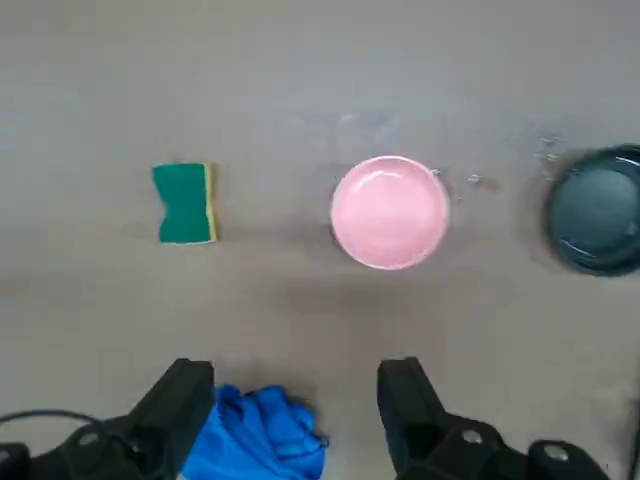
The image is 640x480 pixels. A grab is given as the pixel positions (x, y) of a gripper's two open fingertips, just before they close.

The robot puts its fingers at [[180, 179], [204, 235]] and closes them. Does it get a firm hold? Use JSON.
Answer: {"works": false, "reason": "too_narrow"}

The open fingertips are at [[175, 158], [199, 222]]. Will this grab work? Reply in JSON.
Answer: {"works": false, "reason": "finger_hits_object"}

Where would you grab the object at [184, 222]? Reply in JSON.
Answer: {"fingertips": [[160, 203], [221, 200]]}

